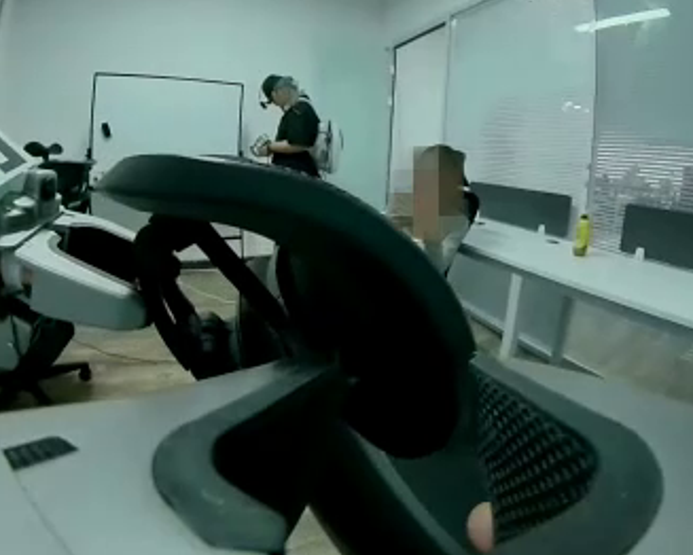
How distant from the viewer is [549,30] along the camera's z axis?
1.25 m

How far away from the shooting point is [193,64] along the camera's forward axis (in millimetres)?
2373

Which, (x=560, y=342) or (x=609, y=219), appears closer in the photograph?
(x=609, y=219)

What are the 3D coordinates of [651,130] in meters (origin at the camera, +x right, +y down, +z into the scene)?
(1.380, -0.597, 0.952)

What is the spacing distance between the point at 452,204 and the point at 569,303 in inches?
36.98

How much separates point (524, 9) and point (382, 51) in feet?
6.07

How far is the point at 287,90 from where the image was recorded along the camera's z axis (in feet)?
6.71

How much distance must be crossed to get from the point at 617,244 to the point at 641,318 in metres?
0.68

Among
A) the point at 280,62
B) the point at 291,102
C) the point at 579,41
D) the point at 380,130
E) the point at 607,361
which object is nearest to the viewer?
the point at 579,41

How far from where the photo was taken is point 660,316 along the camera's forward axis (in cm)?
70.7

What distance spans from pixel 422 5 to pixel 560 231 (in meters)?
2.41

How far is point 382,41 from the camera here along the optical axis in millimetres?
2821

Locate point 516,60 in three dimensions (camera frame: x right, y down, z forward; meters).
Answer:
(1.061, -1.346, 1.532)

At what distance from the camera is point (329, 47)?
8.837 feet

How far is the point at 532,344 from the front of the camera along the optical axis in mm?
1870

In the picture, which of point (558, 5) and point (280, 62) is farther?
point (280, 62)

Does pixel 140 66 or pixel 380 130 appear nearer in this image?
pixel 140 66

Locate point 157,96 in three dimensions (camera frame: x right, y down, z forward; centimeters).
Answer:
(-159.9, -137.1, 220.1)

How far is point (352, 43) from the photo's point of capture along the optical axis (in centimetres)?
274.2

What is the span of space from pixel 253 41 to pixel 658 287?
3434mm

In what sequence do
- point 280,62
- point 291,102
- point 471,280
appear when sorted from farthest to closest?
point 280,62
point 471,280
point 291,102

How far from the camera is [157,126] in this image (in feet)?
7.50

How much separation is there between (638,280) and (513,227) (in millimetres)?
934
